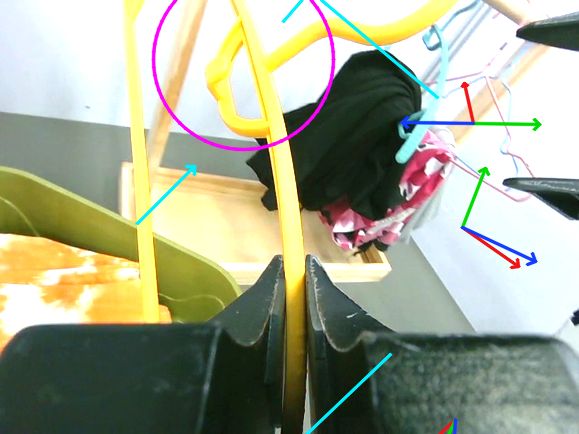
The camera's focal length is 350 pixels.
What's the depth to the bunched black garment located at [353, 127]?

20 in

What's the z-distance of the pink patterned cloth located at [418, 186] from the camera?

23 in

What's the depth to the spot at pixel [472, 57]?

37 in

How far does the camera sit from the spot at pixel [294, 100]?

37 in

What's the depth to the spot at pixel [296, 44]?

5 in

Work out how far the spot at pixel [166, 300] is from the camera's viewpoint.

21 in

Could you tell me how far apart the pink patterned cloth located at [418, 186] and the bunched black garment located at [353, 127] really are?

7 in

